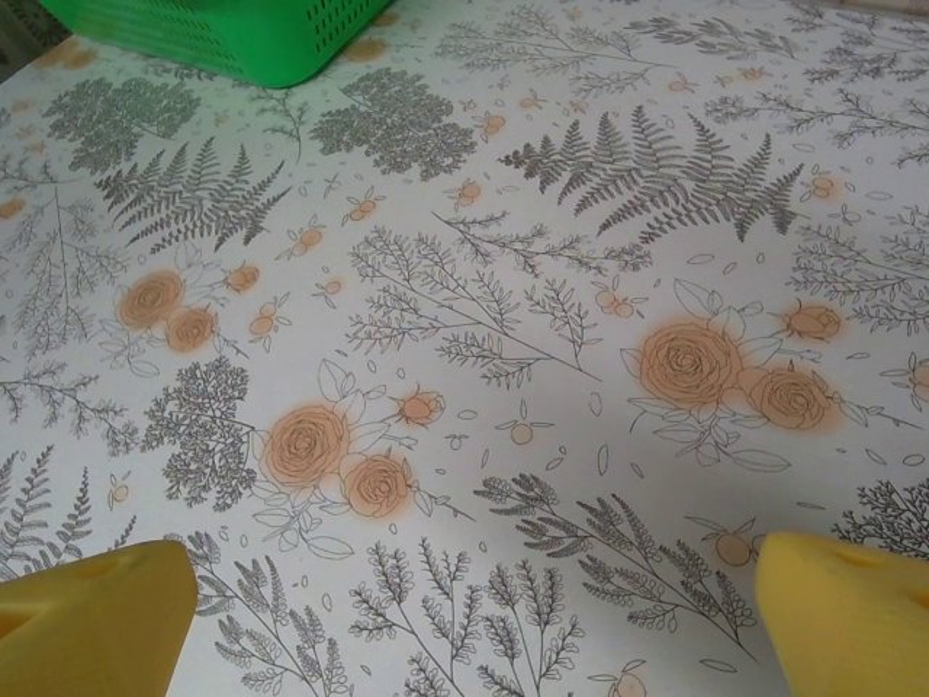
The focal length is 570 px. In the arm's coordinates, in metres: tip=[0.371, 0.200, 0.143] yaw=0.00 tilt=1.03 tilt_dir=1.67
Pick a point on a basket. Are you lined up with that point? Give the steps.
Basket: at (219, 35)
Spot straight below the gripper: (537, 646)
Offset right in the picture ≈ -0.174 m
Offset up in the picture ≈ 0.354 m
Picture right, in the arm's axes = (cos(yaw), sin(yaw)) = (cos(0.00), sin(0.00)) = (1.000, 0.000)
Picture up, in the arm's axes = (-sin(yaw), cos(yaw)) = (0.000, 1.000)
Move = offset right * picture right + offset up * picture up = -0.174 * (1.000, 0.000) + 0.354 * (0.000, 1.000) = (-0.174, 0.354) m
Goal = tip + move = (0.371, 0.200) + (-0.174, 0.354) = (0.197, 0.554) m
Length of the move = sqrt((-0.174)^2 + 0.354^2) = 0.394 m
Lined up (within 0.02 m)? 0.394 >= 0.02, so no
